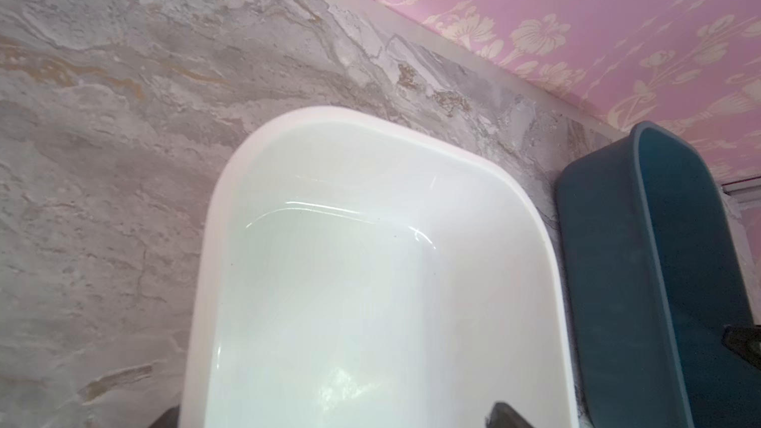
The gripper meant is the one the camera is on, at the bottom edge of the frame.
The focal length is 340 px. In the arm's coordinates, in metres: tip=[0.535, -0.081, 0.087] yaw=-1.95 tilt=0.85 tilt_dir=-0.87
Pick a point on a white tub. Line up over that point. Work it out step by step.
White tub: pixel (378, 315)
Where the gripper would land: (264, 388)
Gap right in the picture ≈ 0.060 m
Gap up in the picture ≈ 0.030 m
Picture right, in the arm's axes = (cos(yaw), sin(yaw)) = (cos(-1.95), sin(-1.95)) = (-0.370, -0.929)
Picture up, in the arm's axes = (-sin(yaw), cos(yaw)) = (0.929, -0.370)
Move = gap right × picture right + gap up × picture up = 0.060 × (-0.370, -0.929) + 0.030 × (0.929, -0.370) = (0.006, -0.067) m
New position = tip + move = (0.535, -0.081) + (0.006, -0.067) = (0.541, -0.148) m
Length of the move = √(0.006² + (-0.067)²) = 0.067 m
Lined up before moving (within 0.02 m)? 0.067 ≥ 0.02, so no
